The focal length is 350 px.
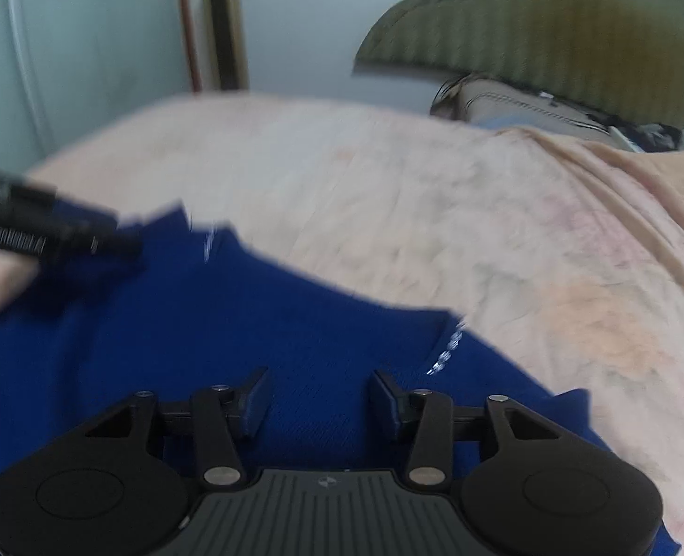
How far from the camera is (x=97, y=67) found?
30.80 inches

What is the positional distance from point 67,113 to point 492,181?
1.155m

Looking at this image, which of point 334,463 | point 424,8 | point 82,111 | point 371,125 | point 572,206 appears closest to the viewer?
point 334,463

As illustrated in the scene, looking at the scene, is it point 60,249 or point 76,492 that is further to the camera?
point 60,249

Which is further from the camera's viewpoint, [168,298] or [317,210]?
[317,210]

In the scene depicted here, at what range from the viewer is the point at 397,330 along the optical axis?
190mm

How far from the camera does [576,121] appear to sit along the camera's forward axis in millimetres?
734

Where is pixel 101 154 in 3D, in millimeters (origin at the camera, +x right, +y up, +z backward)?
(-371, 198, -423)

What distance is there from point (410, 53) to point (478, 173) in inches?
37.87

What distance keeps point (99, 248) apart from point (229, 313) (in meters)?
0.092

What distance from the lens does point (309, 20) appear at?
3.394 ft

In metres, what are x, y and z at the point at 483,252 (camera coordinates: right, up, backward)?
(0.104, 0.019, -0.241)

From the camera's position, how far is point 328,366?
17.3 centimetres

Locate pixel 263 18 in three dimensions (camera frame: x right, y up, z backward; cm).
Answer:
(-28.7, 101.6, -105.4)

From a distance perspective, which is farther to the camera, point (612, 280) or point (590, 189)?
point (590, 189)

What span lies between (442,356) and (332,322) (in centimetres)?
6.4

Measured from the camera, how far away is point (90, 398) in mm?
128

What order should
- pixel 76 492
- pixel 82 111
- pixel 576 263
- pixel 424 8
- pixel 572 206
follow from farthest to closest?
pixel 424 8 > pixel 82 111 > pixel 572 206 > pixel 576 263 > pixel 76 492

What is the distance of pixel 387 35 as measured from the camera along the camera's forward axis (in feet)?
3.258

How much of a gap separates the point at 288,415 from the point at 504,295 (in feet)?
0.496

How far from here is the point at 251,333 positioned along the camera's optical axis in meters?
0.187

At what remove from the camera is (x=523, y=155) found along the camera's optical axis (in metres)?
0.385

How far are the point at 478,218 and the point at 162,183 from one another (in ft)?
1.034
